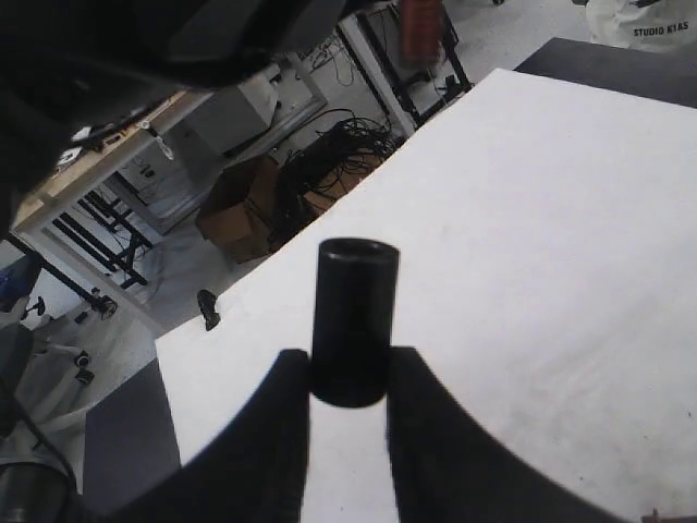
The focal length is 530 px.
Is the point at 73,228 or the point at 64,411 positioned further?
the point at 73,228

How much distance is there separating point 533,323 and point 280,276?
338mm

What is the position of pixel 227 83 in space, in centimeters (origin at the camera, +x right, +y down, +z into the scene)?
(-3.8, -4.7, 16.4)

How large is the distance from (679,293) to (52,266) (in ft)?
8.691

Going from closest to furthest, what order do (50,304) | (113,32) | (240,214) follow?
(113,32), (240,214), (50,304)

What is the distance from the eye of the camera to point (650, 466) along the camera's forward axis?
32.1cm

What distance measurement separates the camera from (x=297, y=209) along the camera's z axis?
2019mm

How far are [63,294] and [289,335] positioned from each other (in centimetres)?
267.1

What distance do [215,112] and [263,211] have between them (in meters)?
1.111

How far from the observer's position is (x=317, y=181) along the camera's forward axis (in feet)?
6.562

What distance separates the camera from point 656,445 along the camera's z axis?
12.92 inches

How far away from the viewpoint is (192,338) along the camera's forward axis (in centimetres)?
68.4

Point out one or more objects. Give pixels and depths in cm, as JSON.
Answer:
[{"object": "black sleeve", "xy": [355, 294], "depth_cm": 10.8}]

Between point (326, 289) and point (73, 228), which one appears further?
point (73, 228)

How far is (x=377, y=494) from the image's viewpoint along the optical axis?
1.321 feet

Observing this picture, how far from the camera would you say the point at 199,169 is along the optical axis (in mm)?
3201

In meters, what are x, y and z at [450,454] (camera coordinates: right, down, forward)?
(0.014, 0.031, 0.075)

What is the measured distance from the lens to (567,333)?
1.346ft
